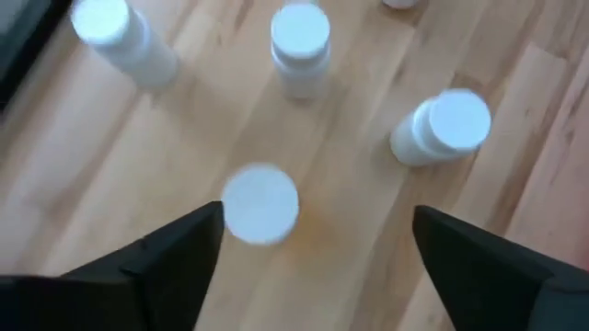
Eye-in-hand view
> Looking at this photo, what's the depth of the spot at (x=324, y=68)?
20.5 cm
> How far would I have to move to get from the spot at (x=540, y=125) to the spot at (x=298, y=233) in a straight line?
21.4 cm
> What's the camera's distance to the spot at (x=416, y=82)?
24.5 cm
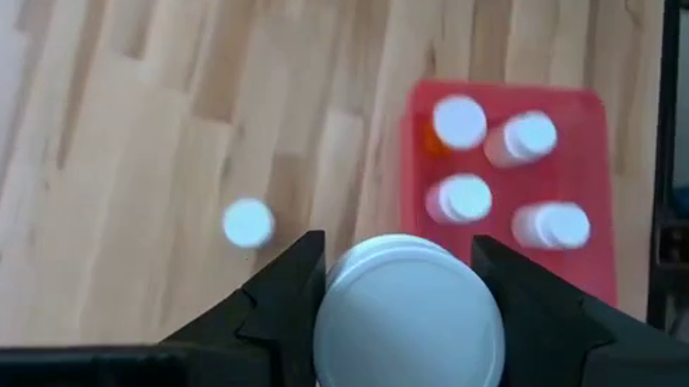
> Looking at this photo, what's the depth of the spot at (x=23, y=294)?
39.7 cm
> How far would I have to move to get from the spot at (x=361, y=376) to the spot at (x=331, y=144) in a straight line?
36.9 cm
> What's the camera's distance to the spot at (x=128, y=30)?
43.1 cm
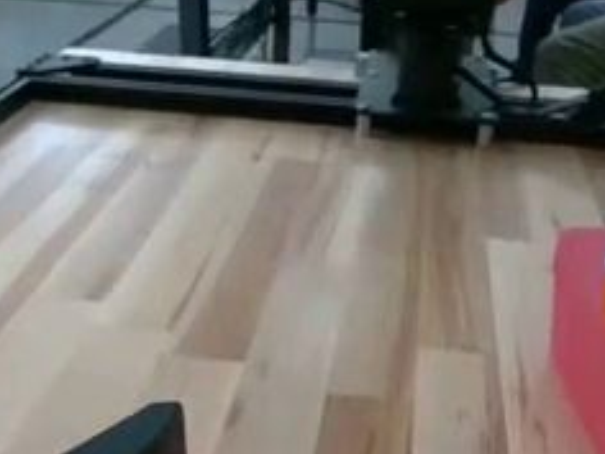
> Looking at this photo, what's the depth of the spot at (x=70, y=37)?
374.0 cm
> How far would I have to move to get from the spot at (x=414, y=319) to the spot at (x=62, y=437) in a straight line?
20.0 cm
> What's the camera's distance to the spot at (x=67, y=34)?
378.0 cm
